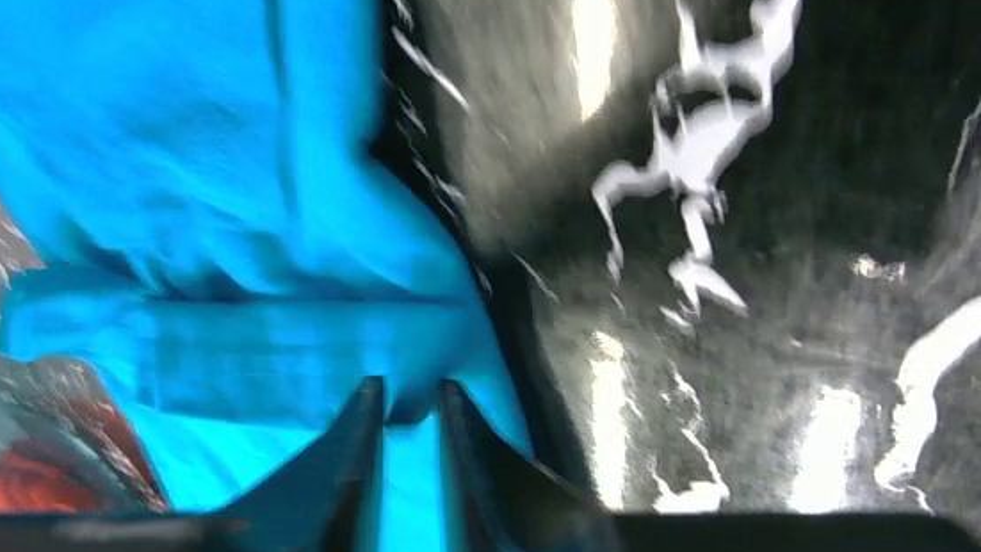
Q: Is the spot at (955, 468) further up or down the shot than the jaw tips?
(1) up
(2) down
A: 2
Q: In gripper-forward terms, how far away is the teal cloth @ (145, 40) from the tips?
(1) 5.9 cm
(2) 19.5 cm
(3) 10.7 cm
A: 1
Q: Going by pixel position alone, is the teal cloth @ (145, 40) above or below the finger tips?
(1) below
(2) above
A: 2
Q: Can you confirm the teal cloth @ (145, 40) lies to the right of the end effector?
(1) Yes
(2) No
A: 2
